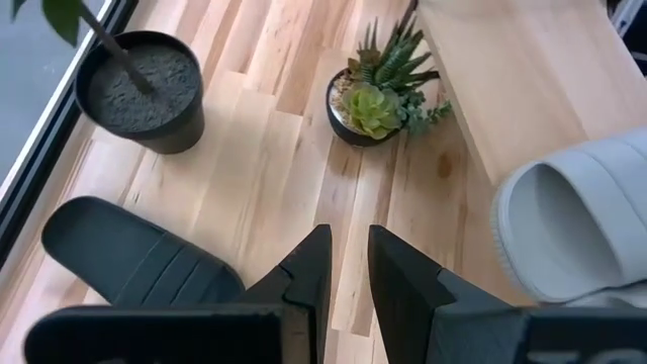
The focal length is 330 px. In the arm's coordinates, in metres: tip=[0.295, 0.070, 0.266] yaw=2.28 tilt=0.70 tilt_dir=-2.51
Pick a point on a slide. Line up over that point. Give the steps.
Slide: at (132, 257)
Spot straight below the gripper: (318, 285)
Offset right in the picture ≈ -0.190 m
Offset up in the picture ≈ 0.023 m
Picture right, in the arm's axes = (cos(yaw), sin(yaw)) = (cos(2.28), sin(2.28)) = (-0.651, 0.759)
Picture up, in the arm's axes = (-sin(yaw), cos(yaw)) = (-0.759, -0.651)
Move = offset right × picture right + offset up × picture up = -0.190 × (-0.651, 0.759) + 0.023 × (-0.759, -0.651) = (0.106, -0.159) m
Goal = tip + move = (0.295, 0.070) + (0.106, -0.159) = (0.401, -0.089) m
Length of the move = √(0.106² + (-0.159)²) = 0.191 m
Lined up already (within 0.02 m)? 0.191 ≥ 0.02, so no
